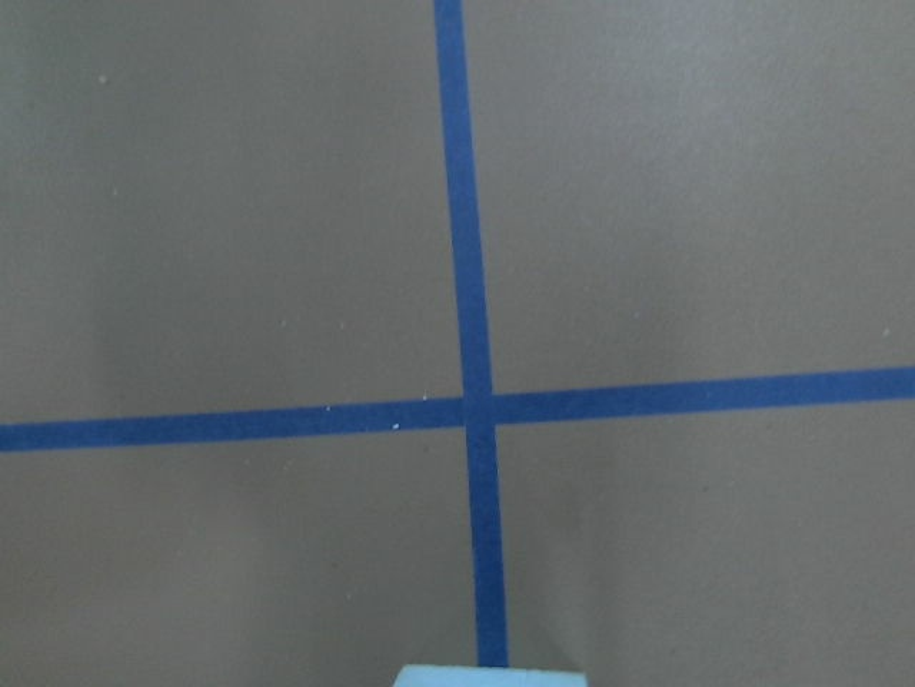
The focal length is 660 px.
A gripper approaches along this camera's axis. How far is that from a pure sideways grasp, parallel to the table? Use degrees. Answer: Approx. 83 degrees.
